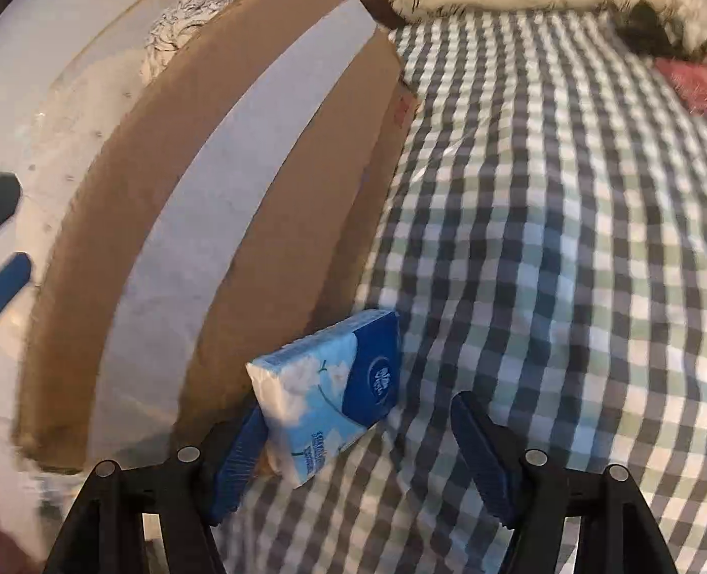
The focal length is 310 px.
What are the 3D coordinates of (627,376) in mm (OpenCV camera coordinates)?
(101, 31, 78)

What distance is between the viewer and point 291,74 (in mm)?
108

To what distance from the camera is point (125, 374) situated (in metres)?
0.07

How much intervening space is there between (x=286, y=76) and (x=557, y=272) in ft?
0.45

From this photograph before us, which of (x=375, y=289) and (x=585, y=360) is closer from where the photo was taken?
(x=585, y=360)

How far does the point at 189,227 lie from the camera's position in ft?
0.28

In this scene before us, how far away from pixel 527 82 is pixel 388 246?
0.508 ft

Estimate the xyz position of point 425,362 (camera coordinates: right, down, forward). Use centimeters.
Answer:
(3.1, 3.3, 12.9)

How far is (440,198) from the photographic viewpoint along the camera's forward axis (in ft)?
0.52

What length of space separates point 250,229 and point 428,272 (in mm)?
83

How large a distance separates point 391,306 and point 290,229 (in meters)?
0.06

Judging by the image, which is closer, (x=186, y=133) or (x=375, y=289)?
(x=186, y=133)

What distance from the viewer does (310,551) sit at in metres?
0.12

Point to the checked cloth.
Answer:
(566,275)

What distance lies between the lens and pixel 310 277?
13.4 cm

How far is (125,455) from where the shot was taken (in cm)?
6.9

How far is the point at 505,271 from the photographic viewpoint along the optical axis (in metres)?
0.12

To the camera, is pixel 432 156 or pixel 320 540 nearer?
pixel 320 540

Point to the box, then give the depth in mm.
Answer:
(272, 215), 113 mm
